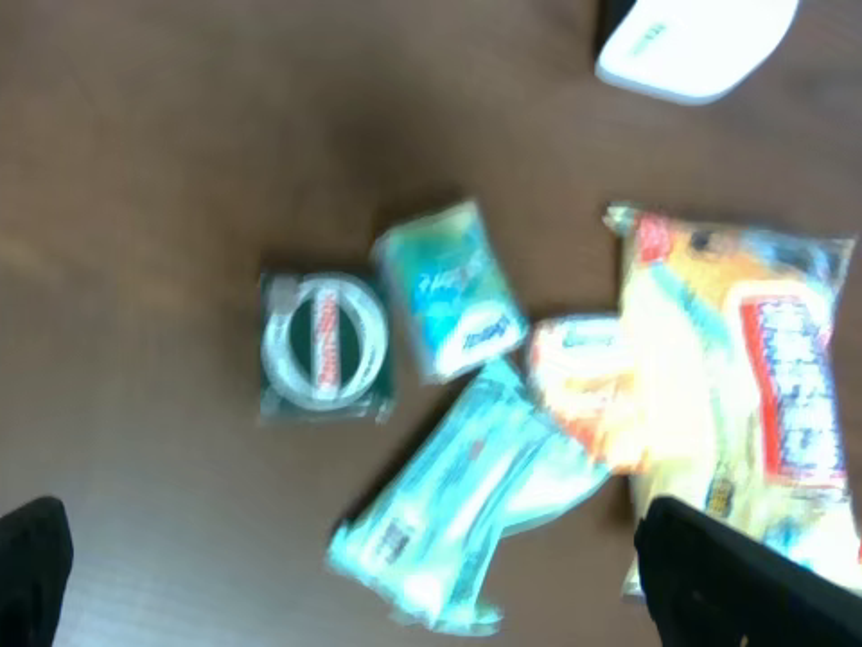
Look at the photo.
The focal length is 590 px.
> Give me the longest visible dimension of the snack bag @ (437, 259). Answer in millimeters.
73
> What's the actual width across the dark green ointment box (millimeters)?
59
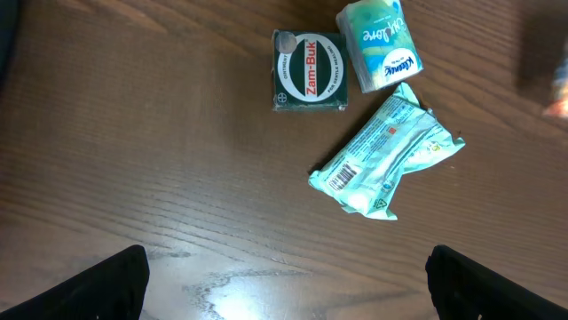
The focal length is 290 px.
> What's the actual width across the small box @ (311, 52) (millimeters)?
62
